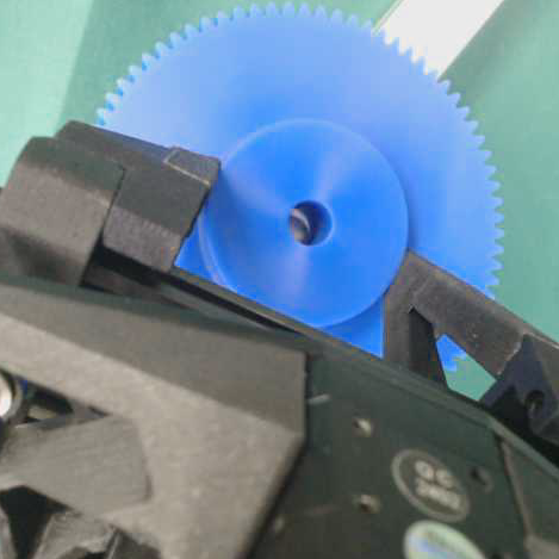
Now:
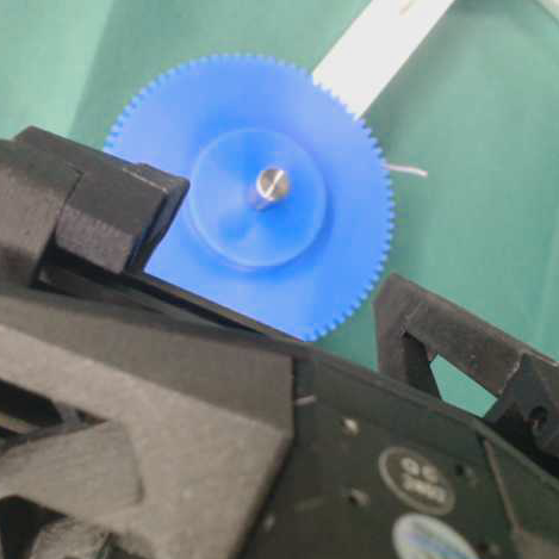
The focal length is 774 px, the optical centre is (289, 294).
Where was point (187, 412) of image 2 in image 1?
moved
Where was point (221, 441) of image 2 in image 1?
moved
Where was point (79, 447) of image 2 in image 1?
moved
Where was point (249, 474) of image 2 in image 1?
moved
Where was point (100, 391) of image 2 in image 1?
moved
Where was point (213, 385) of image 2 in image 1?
moved
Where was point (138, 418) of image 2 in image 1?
moved
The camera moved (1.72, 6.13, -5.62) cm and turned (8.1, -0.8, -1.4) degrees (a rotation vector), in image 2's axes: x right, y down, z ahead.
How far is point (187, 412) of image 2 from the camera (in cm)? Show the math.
In image 1: it moved, so can't triangulate
Depth: about 9.2 cm
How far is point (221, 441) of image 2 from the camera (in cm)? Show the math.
In image 1: it moved, so can't triangulate
Depth: about 9.1 cm
